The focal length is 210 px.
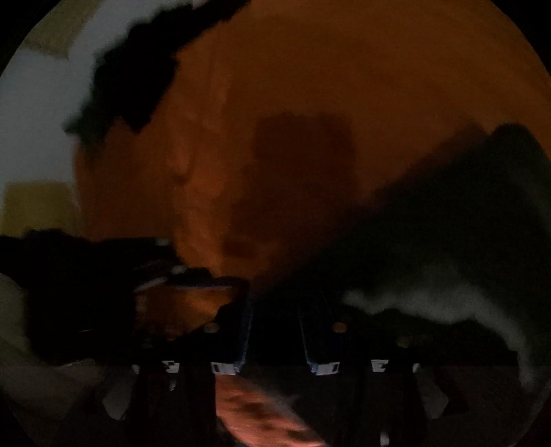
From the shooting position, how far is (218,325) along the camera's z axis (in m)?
0.09

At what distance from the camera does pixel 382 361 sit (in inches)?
2.48

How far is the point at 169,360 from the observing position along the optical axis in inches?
2.52

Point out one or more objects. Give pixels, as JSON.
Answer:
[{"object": "garment", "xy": [447, 213]}]
